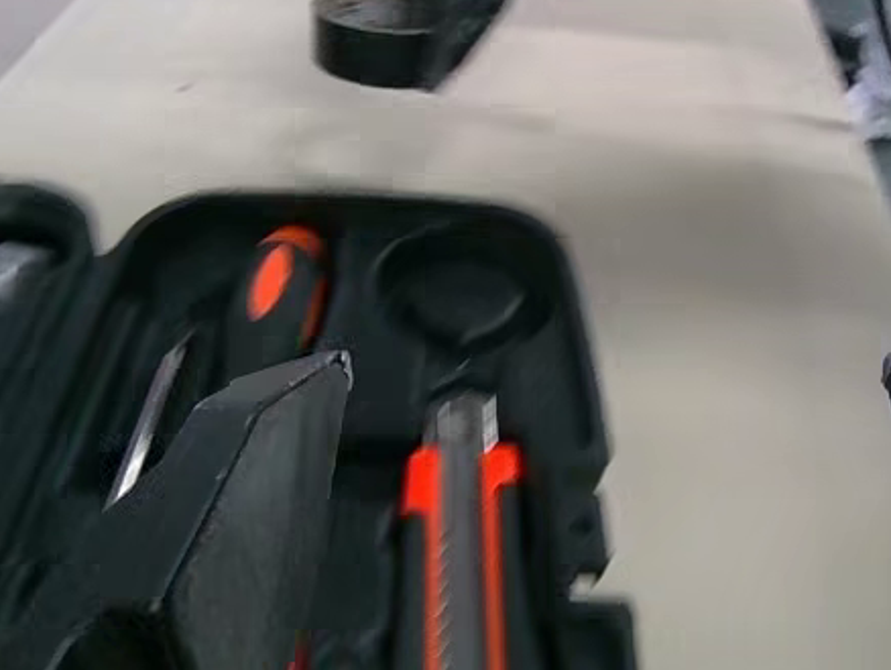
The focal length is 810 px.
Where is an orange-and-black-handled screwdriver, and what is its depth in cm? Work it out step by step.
Location: (273, 324)
Edges: (235, 295), (321, 321)
Apparent size = sqrt((321 - 235)^2 + (321 - 295)^2) = 90 px
Actual size ≈ 2.5 cm
Distance = focal length * actual size / apparent size = 810 * 2.5 / 90 = 22.5 cm
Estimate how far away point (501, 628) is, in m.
0.18
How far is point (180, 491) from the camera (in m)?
0.07
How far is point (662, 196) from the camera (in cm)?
30.8
